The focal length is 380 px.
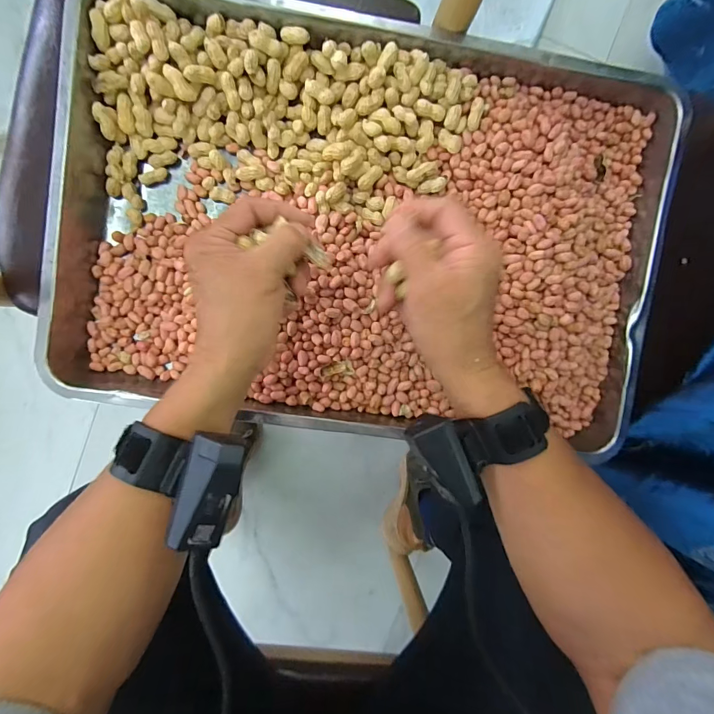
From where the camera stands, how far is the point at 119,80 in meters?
0.343

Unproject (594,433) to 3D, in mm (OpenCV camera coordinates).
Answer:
(258, 82, 431)

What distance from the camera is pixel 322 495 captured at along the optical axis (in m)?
0.903

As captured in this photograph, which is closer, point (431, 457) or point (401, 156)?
point (431, 457)

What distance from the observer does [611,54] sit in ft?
2.746

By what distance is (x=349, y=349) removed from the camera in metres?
0.393

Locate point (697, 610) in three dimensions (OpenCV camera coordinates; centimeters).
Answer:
(22.1, 16.5, 26.5)

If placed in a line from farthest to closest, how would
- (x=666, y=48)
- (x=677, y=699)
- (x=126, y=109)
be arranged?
1. (x=666, y=48)
2. (x=126, y=109)
3. (x=677, y=699)

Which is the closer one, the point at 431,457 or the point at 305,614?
the point at 431,457

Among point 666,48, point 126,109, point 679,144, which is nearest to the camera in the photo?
point 126,109

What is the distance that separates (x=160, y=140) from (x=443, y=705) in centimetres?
61.3

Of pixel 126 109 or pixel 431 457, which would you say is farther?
pixel 126 109

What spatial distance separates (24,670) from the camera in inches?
8.45

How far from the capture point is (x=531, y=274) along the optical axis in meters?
0.377

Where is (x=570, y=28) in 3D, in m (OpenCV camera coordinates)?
(0.461, -0.716, 0.823)

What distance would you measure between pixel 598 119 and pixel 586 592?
1.436ft

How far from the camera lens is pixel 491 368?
27.3 cm

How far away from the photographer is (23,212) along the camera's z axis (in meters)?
0.388

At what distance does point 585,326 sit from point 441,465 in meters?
0.233

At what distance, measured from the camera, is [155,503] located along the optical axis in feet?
0.822

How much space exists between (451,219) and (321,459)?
0.714 meters

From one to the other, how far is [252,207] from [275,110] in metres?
0.183

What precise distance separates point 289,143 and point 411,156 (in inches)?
4.97
